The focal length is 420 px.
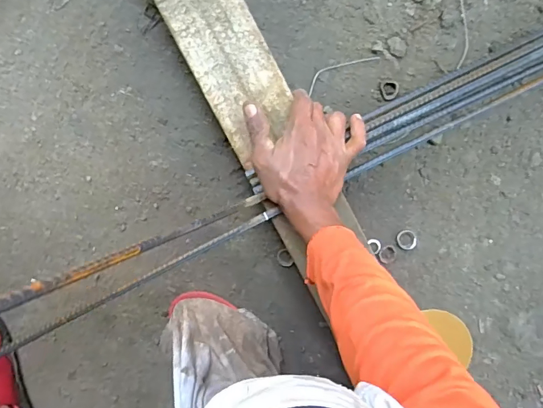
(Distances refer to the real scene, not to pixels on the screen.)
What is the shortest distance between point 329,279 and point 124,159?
12.70 inches

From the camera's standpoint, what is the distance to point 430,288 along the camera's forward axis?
1.927ft

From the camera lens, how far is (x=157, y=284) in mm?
572

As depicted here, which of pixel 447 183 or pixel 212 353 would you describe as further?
pixel 447 183

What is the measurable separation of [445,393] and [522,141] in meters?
0.455

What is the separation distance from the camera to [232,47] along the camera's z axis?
0.499m

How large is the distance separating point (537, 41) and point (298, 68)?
0.305 meters

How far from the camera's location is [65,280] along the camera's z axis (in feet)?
0.872

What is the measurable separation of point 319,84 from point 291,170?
17.2cm

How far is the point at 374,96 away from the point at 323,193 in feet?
0.604

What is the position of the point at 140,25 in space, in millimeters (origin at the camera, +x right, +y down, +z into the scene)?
(-167, -228, 538)

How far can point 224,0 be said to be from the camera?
19.43 inches

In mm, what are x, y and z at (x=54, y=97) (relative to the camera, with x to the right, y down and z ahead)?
(-278, -137, 539)

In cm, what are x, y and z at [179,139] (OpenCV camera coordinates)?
(-12.2, -8.5, 55.7)

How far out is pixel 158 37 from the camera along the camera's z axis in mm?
544

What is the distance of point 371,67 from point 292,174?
0.221m

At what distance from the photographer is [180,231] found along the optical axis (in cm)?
37.1

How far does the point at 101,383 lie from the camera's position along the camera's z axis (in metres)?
0.585

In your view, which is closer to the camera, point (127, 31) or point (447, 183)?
point (127, 31)

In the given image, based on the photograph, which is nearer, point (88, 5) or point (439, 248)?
point (88, 5)

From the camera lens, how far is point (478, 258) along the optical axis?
0.590 metres
